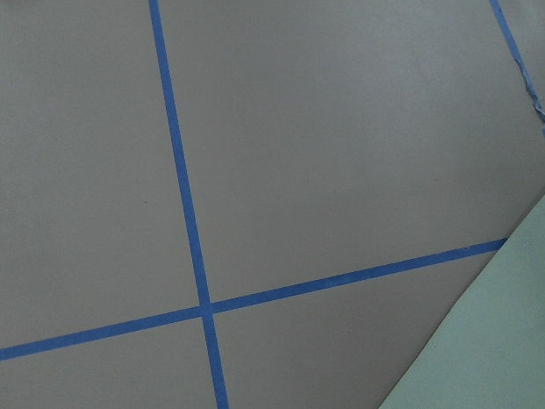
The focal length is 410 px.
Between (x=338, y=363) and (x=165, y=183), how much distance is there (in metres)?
0.239

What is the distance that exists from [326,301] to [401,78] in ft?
0.850

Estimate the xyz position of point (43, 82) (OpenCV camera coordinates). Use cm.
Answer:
(-23.7, -12.7, 42.5)

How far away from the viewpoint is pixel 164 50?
444mm

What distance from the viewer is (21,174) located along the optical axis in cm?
39.9

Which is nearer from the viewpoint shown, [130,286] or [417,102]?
[130,286]

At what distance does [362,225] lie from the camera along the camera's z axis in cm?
41.0

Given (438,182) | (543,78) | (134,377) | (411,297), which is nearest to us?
(134,377)

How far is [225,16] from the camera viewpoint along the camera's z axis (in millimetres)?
459

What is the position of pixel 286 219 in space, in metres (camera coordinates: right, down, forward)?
(0.014, 0.015, 0.406)

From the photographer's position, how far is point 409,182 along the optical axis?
0.424m

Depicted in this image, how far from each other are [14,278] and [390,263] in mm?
355

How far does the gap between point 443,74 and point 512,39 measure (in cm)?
10.4

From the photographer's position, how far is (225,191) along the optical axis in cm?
40.9

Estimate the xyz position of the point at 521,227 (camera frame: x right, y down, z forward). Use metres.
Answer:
(0.257, 0.024, 0.418)

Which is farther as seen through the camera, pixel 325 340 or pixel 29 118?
pixel 29 118

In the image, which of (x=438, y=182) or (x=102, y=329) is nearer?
(x=102, y=329)

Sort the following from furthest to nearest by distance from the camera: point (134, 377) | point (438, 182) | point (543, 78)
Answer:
point (543, 78) → point (438, 182) → point (134, 377)

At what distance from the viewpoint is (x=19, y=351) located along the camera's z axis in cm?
36.0

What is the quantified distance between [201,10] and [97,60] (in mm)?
126

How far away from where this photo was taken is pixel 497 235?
1.366 ft

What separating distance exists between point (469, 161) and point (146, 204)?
339 millimetres

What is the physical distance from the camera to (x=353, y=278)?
0.396 m
